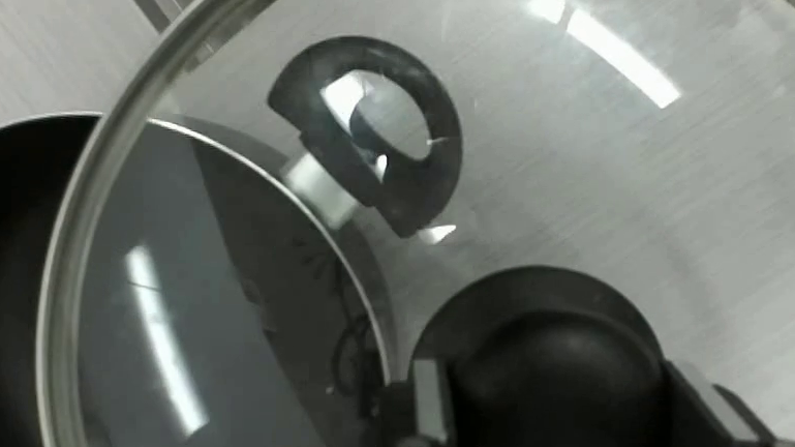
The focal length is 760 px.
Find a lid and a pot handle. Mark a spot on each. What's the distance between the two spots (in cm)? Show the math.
Lid: pixel (410, 120), depth ≈ 21.4 cm
Pot handle: pixel (401, 184), depth ≈ 21.6 cm
Offset across the image ≈ 1.8 cm
Depth offset = 21.6 − 21.4 = 0.2 cm
Straight-line distance = √(offset across the image² + depth offset²) = √(1.8² + 0.2²) = 1.8 cm
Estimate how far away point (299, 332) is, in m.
0.21
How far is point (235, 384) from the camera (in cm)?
21.5
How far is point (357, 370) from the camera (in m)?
0.22
